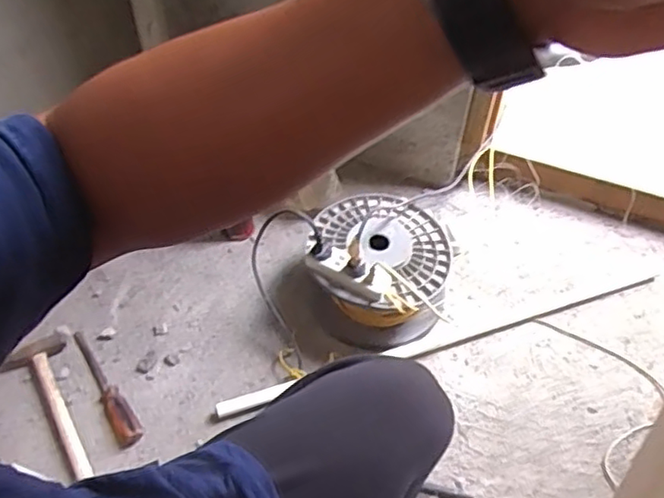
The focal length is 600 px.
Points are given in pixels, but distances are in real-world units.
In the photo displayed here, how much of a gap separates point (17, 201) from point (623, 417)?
990mm

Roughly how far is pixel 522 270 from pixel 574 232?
16.2 cm

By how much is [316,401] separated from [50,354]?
70.1 cm

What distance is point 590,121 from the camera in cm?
154.1

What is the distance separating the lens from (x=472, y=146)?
1.221m

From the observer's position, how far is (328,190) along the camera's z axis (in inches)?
47.79

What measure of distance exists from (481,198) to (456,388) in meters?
0.442

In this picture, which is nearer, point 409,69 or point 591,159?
point 409,69

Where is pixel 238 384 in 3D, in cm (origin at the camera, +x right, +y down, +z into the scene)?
(-16.2, 23.4, 103.6)

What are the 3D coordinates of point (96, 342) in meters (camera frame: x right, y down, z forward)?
(-0.434, 0.173, 1.105)

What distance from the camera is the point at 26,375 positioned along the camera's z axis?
1.097 metres

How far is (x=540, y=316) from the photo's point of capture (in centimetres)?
110.5

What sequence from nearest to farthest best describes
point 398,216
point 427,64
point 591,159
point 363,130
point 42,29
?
point 427,64 < point 363,130 < point 398,216 < point 42,29 < point 591,159

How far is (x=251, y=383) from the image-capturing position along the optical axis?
1035mm

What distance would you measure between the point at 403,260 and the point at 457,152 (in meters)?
0.332

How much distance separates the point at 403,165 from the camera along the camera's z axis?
4.294 ft

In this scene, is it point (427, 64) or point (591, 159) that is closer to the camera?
point (427, 64)

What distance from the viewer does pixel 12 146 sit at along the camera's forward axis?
0.286m

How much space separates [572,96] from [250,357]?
1.045 meters

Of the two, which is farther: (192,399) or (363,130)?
(192,399)

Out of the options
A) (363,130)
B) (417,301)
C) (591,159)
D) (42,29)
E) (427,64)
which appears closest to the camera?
(427,64)

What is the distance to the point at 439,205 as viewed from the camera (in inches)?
50.08

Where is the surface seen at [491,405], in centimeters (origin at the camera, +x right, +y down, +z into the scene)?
(26.4, 25.9, 99.7)
